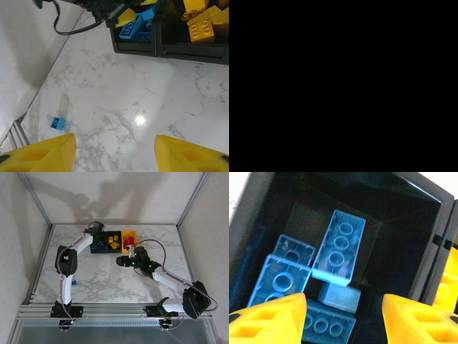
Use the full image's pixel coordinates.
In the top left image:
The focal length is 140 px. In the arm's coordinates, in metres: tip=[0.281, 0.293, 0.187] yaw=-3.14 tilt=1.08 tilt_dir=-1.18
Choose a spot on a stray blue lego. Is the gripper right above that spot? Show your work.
Stray blue lego: pixel (57, 122)
Spot straight below the gripper: (180, 156)
Error right in the picture ≈ -0.305 m
Error up in the picture ≈ 0.095 m
Picture right, in the arm's axes = (cos(yaw), sin(yaw)) = (cos(-3.14), sin(-3.14)) = (-1.000, -0.002)
Picture up, in the arm's axes = (-sin(yaw), cos(yaw)) = (0.002, -1.000)
Move = error right * picture right + error up * picture up = -0.305 * (-1.000, -0.002) + 0.095 * (0.002, -1.000) = (0.305, -0.094) m
Goal = tip + move = (0.281, 0.293) + (0.305, -0.094) = (0.586, 0.199) m
Distance to move = sqrt(0.305^2 + (-0.094)^2) = 0.319 m
Lined up (within 0.02 m)? 0.319 >= 0.02, so no
